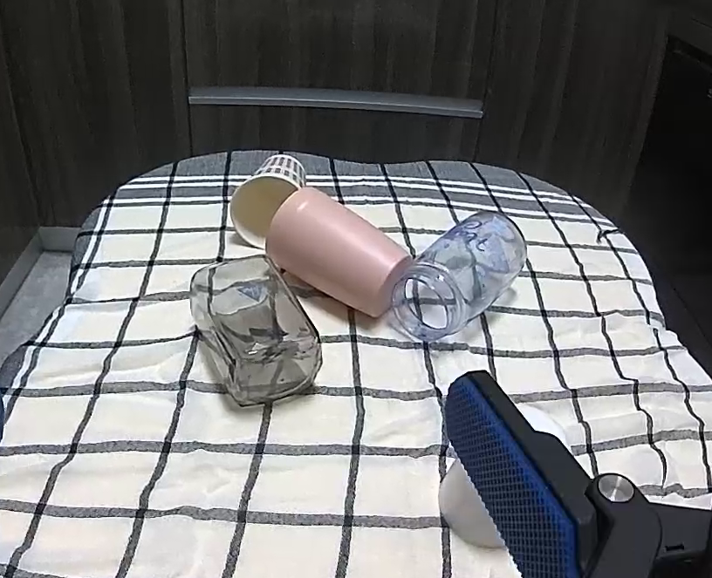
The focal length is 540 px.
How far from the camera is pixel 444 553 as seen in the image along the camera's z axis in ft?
0.946

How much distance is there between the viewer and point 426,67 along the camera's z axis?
0.971 metres

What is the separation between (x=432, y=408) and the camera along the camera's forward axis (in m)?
0.375

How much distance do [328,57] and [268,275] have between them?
2.299ft

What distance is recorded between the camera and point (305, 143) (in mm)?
1047

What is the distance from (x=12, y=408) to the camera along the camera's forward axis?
0.311 metres

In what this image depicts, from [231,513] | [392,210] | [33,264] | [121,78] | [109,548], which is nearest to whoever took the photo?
[109,548]

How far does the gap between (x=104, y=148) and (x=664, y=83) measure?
122.1 centimetres

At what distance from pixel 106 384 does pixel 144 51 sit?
78.4 centimetres

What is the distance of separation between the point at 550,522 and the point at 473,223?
38.0cm

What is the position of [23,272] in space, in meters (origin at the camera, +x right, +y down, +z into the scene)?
(-0.748, -0.023, 1.052)

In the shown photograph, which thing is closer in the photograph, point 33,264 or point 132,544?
point 132,544

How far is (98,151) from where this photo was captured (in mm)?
1010

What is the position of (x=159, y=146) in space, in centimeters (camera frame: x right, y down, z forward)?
(-39.9, -29.3, 101.9)

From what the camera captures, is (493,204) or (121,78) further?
(121,78)

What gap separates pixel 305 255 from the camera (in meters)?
0.428

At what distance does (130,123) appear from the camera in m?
0.979

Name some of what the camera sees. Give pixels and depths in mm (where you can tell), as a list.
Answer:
- white cup [471, 500]
- checked cloth [196, 531]: 277 mm
